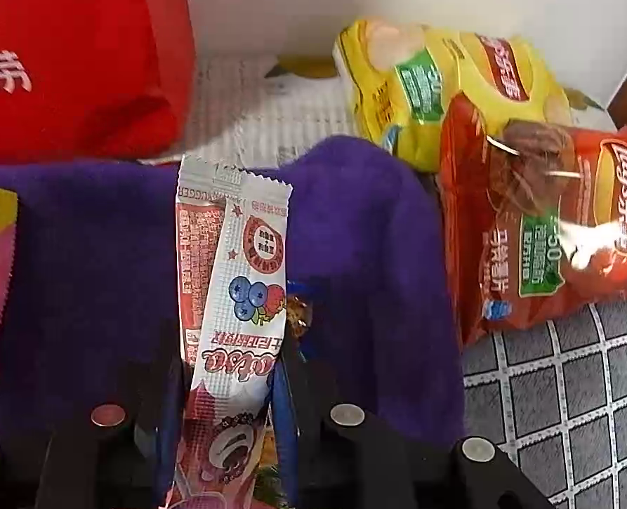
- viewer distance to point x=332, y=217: 21.0 centimeters
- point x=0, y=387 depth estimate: 16.7 centimeters
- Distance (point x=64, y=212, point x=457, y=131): 21.4 centimeters
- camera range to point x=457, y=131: 21.4 centimeters
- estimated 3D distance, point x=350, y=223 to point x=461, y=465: 15.0 centimeters
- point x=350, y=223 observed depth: 20.9 centimeters
